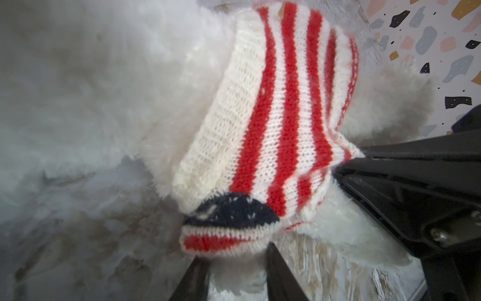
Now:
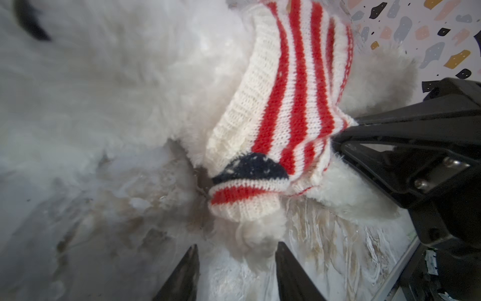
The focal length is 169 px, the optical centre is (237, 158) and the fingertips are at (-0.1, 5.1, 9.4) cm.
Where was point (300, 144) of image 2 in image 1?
[290, 179]
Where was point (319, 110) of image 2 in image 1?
[314, 137]
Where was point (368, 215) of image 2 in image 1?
[370, 257]
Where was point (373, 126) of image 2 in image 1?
[382, 161]
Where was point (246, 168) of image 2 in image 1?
[224, 211]
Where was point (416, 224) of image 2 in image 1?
[429, 282]
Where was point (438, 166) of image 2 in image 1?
[463, 219]
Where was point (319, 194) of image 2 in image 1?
[311, 231]
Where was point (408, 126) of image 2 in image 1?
[427, 167]
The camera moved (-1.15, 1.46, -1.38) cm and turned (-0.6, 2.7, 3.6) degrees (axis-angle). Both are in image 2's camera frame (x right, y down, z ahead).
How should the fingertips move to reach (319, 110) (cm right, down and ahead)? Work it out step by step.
Match in image 1: (314, 137)
Lens distortion: small, but non-square pixels can throw off triangulation
Depth ≈ 10.2 cm
Right of the camera ≈ 4.9 cm
Down from the camera ≈ -2.7 cm
Offset = (right, down, depth) − fingertips = (4.9, -2.7, 10.2) − (-0.1, 5.1, 9.4) = (5.0, -7.8, 0.8) cm
If I closed now, would that point be between the fingertips? no
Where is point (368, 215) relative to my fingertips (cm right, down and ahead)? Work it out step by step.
Match in image 1: (370, 257)
Lens distortion: small, but non-square pixels can throw off triangulation
Depth ≈ 14.7 cm
Right of the camera ≈ 11.4 cm
Down from the camera ≈ 4.6 cm
Offset = (right, down, depth) − fingertips = (11.4, 4.6, 14.7) − (-0.1, 5.1, 9.4) = (11.5, -0.5, 5.3) cm
If I closed now, would that point be between the fingertips? no
